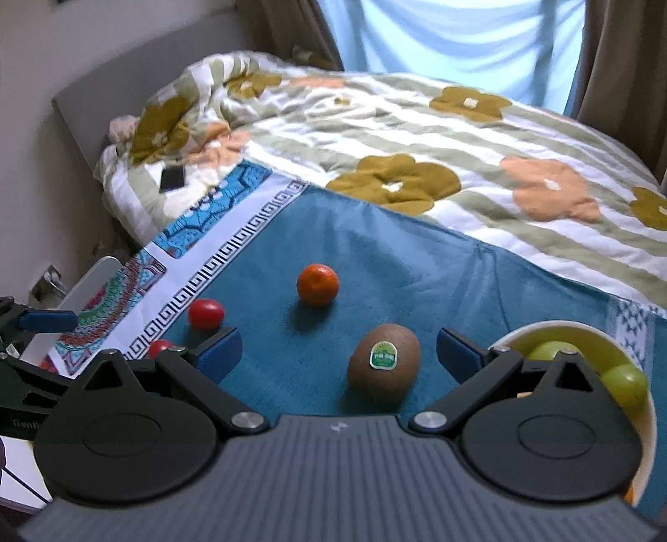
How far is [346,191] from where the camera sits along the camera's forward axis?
0.695 metres

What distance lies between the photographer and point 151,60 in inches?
37.28

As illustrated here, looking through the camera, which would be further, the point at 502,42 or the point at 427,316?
the point at 502,42

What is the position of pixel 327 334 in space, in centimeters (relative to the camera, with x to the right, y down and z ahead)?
(-0.9, 6.7, 25.9)

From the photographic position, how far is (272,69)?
1.229 meters

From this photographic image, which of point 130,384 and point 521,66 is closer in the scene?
point 130,384

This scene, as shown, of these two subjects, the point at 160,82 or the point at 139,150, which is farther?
the point at 160,82

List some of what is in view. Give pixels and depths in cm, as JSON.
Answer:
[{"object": "flowered bedspread", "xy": [458, 136], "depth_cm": 78.3}, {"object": "small orange", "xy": [317, 284], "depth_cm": 26.0}, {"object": "kiwi", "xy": [384, 361], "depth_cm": 20.0}, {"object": "bowl", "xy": [537, 332], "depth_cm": 19.8}]

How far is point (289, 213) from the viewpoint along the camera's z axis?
365 millimetres

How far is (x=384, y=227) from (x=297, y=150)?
59.7 centimetres

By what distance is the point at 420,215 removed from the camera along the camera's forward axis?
0.581 meters

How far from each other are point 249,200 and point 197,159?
633 millimetres

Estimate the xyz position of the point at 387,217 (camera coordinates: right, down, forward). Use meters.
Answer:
(0.055, -0.043, 0.344)

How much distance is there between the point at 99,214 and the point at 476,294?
1378 mm

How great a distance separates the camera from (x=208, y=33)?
3.706 ft

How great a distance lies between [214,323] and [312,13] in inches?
63.74

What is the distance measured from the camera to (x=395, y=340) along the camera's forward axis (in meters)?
0.211

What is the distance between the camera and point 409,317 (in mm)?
259
